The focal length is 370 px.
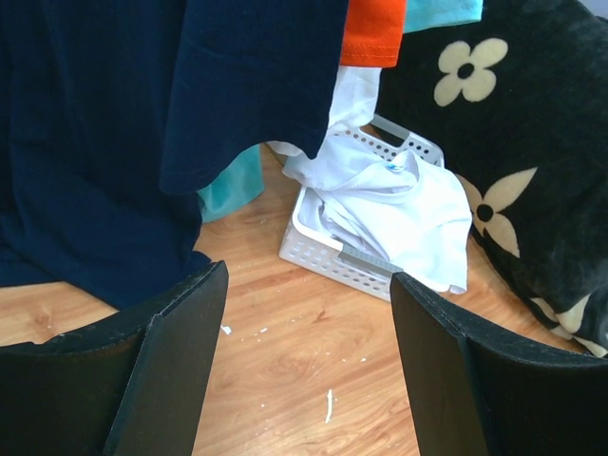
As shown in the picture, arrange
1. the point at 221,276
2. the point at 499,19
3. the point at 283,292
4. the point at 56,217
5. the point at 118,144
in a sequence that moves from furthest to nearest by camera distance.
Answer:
the point at 499,19 > the point at 283,292 > the point at 56,217 > the point at 118,144 > the point at 221,276

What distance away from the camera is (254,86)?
22.8 centimetres

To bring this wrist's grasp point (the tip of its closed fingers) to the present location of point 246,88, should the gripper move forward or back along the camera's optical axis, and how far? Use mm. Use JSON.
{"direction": "forward", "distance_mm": 78}

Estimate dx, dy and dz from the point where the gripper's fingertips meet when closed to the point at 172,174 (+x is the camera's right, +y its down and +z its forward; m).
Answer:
(-0.095, -0.058, 0.110)

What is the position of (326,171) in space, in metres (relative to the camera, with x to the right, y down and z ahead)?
(0.019, -0.071, 0.438)

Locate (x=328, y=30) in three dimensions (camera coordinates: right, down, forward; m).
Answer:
(0.010, -0.114, 0.210)

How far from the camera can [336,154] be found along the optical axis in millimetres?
457

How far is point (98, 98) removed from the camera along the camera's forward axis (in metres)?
0.297

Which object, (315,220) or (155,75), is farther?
(315,220)

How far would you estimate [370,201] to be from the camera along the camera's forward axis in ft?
1.495

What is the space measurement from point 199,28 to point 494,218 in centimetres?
52.4

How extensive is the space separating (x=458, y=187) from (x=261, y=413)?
0.383 m

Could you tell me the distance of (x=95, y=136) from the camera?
328 millimetres

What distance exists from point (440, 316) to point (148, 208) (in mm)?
350

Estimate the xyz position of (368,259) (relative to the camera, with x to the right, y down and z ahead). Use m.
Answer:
(0.066, 0.032, 0.420)

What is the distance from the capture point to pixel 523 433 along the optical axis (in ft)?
0.200

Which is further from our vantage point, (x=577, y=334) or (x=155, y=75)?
(x=577, y=334)

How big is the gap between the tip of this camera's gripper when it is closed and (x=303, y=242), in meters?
0.281

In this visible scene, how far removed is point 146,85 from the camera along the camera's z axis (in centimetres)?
26.2

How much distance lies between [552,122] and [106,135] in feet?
1.757

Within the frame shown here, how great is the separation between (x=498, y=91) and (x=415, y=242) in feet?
0.868

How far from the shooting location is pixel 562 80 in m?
0.494

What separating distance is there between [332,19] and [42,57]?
27.4 centimetres

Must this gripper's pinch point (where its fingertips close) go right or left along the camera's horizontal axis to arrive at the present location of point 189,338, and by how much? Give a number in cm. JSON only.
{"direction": "left", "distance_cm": 3.4}

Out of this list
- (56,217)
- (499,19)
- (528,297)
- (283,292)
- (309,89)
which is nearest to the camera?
(309,89)

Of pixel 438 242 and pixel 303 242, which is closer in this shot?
pixel 303 242

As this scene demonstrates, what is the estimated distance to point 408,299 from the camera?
0.124 m
